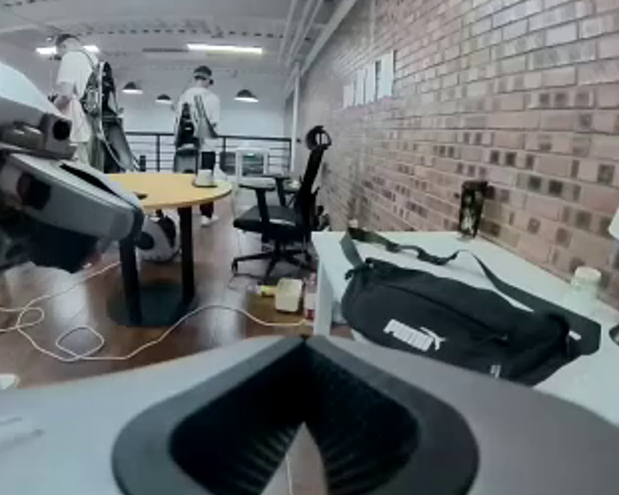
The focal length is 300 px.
[request] distance from camera to the bag near column 462, row 314? (Unit: cm)
[reply] 44.6 centimetres
[request] the camera and pixel column 554, row 84 less than 30 centimetres apart? Return a boolean.
[reply] false
[request] what depth is pixel column 430, row 312 at
(Unit: cm)
[reply] 46.1 centimetres
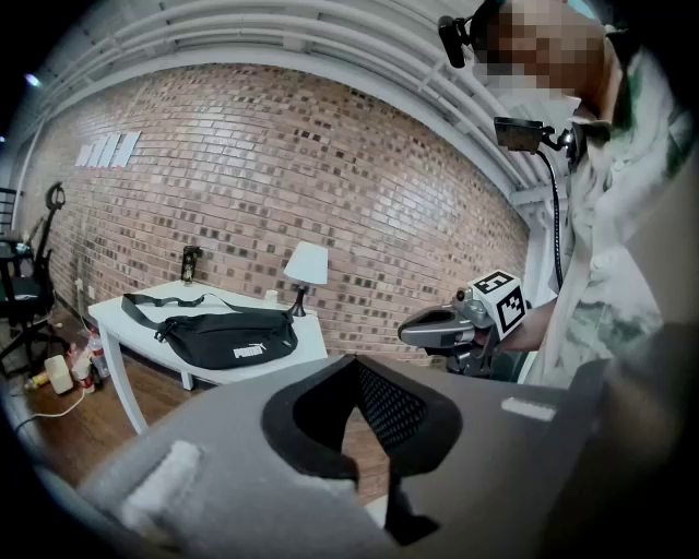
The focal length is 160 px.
[request] distance from camera to the bag near column 226, row 339? (Unit: cm)
[reply] 34.9 centimetres
[request] the camera and pixel column 469, row 164 less than 60 centimetres apart? Return a boolean.
[reply] false
[request] what depth is pixel column 494, row 185 at
(Unit: cm)
[reply] 126.8 centimetres
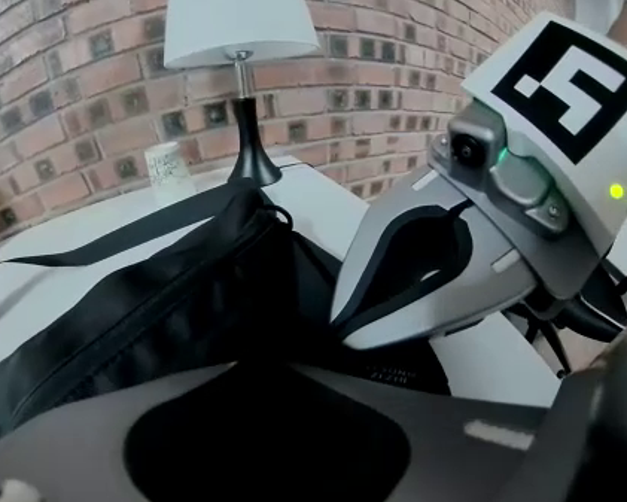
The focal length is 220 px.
[request] distance from camera to pixel column 191, row 279? (Unit: cm)
[reply] 9.5 centimetres
[request] the camera and the black fabric near column 119, row 312 less than 6 centimetres apart? Return a boolean.
[reply] false
[request] what depth is pixel column 303, row 201 at
(Unit: cm)
[reply] 31.0 centimetres
